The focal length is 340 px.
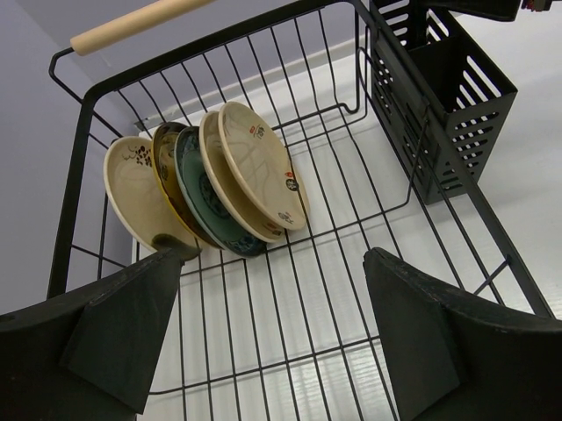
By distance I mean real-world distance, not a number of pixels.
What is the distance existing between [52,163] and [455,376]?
0.46 m

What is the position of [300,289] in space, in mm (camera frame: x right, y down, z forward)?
(18, 78, 362)

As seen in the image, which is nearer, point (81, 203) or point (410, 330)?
point (410, 330)

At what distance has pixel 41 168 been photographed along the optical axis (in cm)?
38.2

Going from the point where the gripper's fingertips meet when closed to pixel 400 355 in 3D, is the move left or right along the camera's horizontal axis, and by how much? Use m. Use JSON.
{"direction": "right", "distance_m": 0.042}

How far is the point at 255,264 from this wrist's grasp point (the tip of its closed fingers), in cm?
24.5

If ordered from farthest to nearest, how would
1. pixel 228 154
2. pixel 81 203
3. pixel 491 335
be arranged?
pixel 81 203
pixel 228 154
pixel 491 335

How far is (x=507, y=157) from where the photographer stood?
0.37m

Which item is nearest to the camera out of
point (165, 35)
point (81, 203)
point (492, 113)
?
point (492, 113)

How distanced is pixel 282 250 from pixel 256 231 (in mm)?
81

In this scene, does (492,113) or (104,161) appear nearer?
(492,113)

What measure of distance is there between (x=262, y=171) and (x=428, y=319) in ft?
1.01

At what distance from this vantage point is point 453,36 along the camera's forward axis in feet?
0.84

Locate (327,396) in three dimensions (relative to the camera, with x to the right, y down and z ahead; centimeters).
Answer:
(4.0, 16.4, 30.9)

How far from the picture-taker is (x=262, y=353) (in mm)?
342

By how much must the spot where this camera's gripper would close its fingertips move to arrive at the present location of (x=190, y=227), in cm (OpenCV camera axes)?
(-7.8, -0.5, 16.2)

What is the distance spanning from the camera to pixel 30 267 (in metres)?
0.33

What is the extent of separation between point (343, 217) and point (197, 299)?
190 millimetres

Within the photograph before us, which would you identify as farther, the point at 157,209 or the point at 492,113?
the point at 157,209

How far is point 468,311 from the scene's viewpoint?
76 mm

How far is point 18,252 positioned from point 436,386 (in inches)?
15.06

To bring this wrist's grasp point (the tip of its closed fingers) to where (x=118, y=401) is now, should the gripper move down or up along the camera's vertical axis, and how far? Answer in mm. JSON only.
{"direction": "down", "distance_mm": 37}

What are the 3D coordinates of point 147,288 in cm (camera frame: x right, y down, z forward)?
(-4.6, 2.5, 11.6)

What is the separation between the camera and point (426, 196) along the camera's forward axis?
31.0cm

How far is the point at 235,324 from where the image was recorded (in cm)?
36.4

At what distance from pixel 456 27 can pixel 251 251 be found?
0.26m

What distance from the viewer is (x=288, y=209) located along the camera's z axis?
384 millimetres
